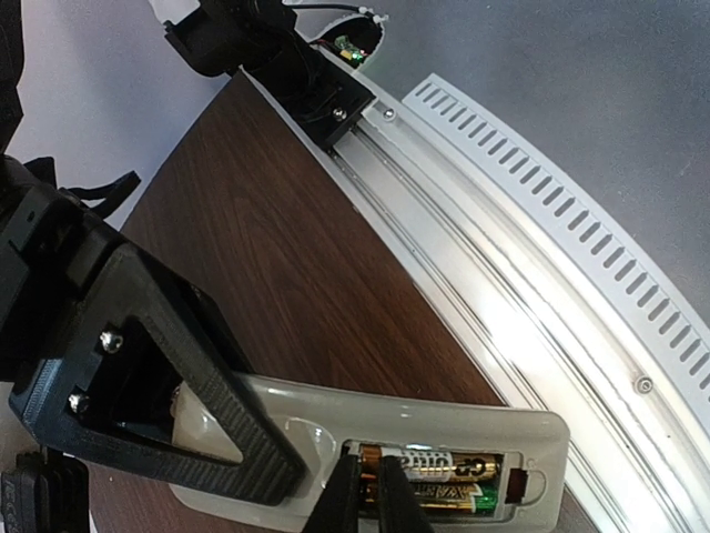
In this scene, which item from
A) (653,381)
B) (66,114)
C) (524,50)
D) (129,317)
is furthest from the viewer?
(66,114)

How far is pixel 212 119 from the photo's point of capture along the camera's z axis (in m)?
0.44

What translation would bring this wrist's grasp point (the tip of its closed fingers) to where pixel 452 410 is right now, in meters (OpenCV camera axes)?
(0.024, -0.015, 0.008)

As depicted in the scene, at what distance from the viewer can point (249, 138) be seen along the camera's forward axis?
38.7 centimetres

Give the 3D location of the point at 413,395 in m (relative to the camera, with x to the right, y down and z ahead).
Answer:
(0.033, 0.079, 0.243)

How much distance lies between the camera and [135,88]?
1.328 feet

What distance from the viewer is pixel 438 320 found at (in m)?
0.24

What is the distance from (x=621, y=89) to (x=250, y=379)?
296 millimetres

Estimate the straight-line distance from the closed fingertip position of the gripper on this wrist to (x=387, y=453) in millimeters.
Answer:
8

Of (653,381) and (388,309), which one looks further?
(388,309)

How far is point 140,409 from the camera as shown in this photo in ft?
0.35

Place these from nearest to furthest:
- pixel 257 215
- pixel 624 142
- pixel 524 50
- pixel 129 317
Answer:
pixel 129 317 → pixel 624 142 → pixel 524 50 → pixel 257 215

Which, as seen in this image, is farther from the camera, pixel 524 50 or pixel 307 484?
pixel 524 50

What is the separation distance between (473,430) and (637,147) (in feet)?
0.74

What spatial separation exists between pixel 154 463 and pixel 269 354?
0.751ft

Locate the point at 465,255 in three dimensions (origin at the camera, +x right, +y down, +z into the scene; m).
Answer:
(0.068, -0.015, 0.244)

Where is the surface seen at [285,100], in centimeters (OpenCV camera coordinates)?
(-8.0, -18.1, 34.6)

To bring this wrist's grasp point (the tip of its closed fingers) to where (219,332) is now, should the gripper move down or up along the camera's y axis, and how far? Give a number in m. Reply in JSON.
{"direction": "up", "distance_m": 0.033}

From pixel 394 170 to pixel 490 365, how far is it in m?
0.16

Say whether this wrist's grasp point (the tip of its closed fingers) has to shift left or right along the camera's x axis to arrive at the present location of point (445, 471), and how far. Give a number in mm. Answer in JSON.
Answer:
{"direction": "right", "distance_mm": 22}

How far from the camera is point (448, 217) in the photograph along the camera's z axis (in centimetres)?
25.6

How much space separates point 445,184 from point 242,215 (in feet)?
0.68

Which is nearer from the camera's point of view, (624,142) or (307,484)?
(307,484)

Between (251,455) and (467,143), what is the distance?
249 mm

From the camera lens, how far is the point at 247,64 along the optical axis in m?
0.29

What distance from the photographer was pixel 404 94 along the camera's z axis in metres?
0.29

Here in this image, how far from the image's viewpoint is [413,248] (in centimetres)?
26.4
